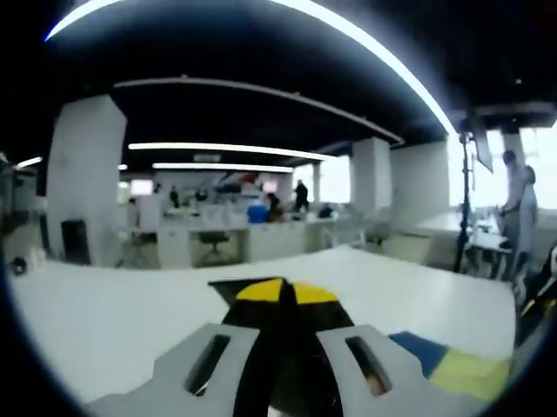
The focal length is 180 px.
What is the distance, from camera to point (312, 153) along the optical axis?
18.871 feet

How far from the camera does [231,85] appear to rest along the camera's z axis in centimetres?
213.6

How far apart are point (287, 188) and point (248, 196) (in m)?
1.597

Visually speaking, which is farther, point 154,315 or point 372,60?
point 372,60

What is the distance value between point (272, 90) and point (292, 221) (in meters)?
1.938

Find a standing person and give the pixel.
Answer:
(516, 203)

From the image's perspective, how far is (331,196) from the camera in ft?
21.352

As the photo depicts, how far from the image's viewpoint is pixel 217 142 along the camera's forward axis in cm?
462.7

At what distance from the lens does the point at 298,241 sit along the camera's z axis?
8.502 feet

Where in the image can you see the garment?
(452, 365)

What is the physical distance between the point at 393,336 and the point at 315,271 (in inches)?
21.49

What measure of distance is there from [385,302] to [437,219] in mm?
2733

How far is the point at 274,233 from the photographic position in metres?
2.416

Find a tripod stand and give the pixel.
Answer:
(464, 209)

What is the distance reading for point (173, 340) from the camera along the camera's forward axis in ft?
1.003

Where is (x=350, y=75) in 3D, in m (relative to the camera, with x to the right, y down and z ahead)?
(0.991, -1.958, 2.218)

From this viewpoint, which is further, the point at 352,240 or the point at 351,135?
the point at 351,135

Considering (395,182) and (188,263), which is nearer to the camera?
(188,263)

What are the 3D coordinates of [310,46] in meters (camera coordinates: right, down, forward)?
(0.312, -1.978, 1.704)

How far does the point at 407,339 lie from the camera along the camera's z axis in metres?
0.293
